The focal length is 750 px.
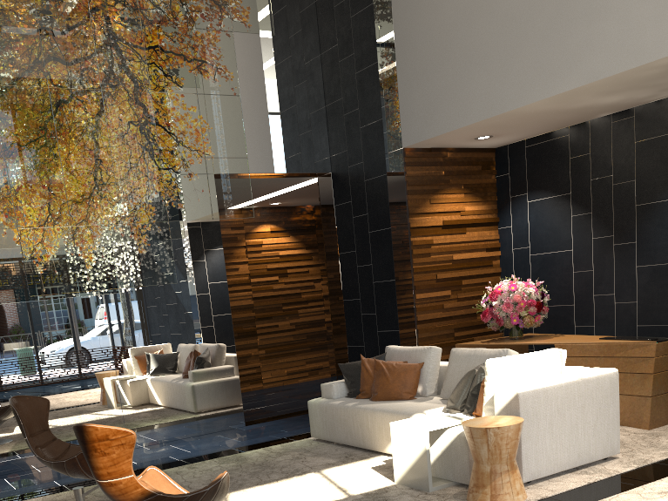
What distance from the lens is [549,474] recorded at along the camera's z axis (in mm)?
5038

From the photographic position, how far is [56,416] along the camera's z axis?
7.39 meters

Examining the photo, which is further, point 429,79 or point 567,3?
point 429,79

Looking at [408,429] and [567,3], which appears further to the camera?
[567,3]

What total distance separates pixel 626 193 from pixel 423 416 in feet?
11.3

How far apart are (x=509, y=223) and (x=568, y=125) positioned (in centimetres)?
120

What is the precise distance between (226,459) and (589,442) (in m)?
3.23

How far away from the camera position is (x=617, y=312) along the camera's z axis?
765 cm

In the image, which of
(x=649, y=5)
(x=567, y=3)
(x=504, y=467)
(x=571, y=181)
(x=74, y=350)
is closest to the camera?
(x=504, y=467)

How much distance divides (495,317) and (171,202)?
344 centimetres

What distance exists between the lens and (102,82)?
714 cm

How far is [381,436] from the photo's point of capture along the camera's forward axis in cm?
625

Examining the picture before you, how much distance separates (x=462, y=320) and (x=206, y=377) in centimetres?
295

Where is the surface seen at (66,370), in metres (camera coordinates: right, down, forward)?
(-2.71, 1.18, 7.51)

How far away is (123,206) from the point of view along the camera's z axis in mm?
7102

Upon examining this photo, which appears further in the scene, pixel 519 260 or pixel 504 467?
pixel 519 260

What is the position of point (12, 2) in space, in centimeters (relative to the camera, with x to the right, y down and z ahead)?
(-263, -195, 682)

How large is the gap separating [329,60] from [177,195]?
291 centimetres

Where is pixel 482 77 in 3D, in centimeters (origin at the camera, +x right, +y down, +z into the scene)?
(132, -148, 737)

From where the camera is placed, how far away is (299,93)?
9.34m

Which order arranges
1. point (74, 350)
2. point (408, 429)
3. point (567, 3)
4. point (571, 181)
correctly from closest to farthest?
point (408, 429) → point (567, 3) → point (74, 350) → point (571, 181)

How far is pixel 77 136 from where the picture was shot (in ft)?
22.8

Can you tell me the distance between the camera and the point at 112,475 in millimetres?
3665
